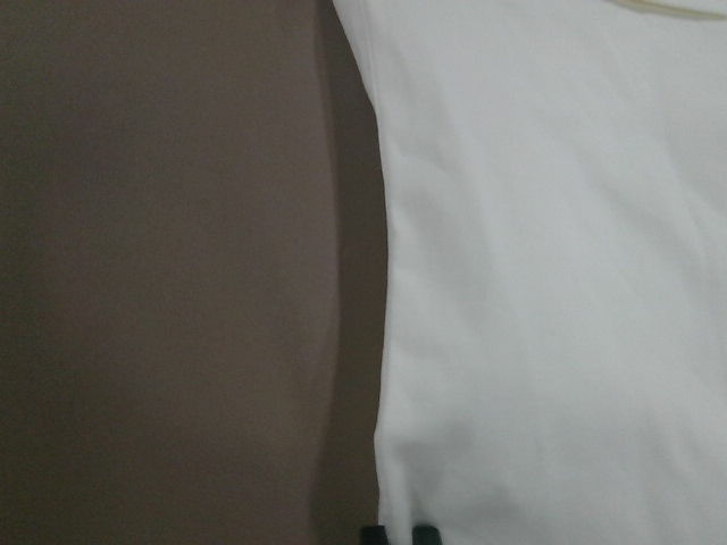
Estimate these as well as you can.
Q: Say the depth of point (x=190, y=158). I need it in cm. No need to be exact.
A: That's 18 cm.
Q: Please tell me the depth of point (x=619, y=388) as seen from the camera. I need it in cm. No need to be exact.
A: I'd say 18 cm.
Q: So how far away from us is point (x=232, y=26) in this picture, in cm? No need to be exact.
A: 19 cm from the camera.
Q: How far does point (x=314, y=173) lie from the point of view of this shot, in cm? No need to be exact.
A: Around 19 cm.
